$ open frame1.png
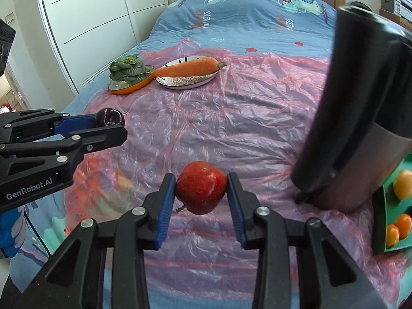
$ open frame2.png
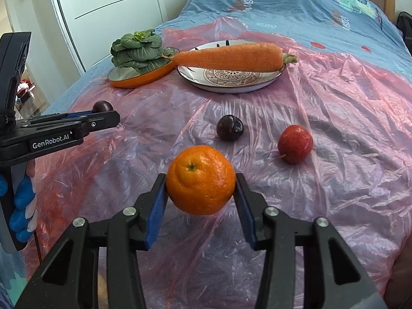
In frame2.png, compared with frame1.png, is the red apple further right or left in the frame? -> right
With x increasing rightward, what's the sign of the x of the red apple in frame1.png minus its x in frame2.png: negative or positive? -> negative
